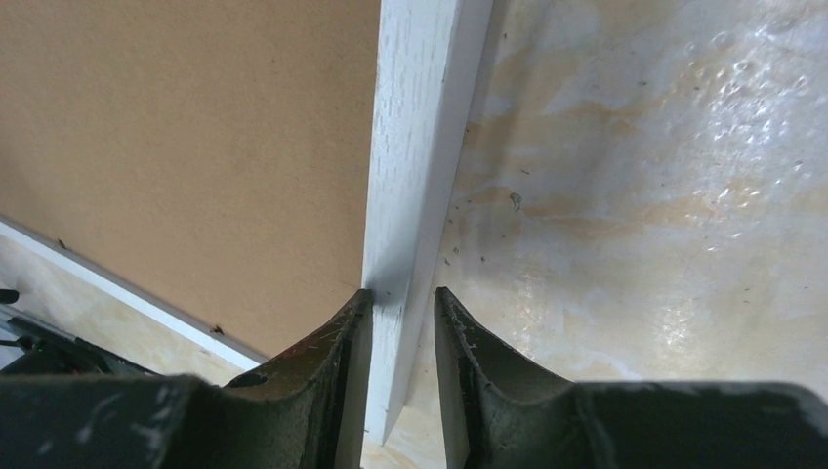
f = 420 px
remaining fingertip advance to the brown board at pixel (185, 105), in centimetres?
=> Roughly 5.5 cm.
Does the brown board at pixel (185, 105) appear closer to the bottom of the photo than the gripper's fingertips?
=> No.
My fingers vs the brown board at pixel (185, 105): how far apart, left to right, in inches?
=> 3.1 in left.
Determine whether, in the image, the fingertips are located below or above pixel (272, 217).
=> Below.
